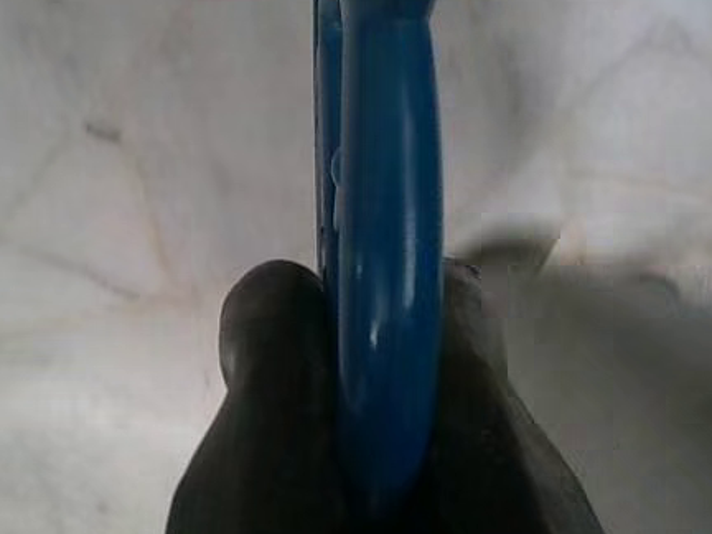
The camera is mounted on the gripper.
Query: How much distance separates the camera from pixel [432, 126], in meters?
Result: roughly 0.062 m
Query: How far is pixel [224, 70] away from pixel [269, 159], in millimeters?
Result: roughly 87 mm
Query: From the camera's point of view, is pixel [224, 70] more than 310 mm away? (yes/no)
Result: yes
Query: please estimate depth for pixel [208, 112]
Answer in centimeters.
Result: roughly 59.1 cm
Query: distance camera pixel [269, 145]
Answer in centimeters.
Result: roughly 59.6 cm
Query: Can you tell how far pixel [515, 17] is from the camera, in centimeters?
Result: roughly 59.1 cm
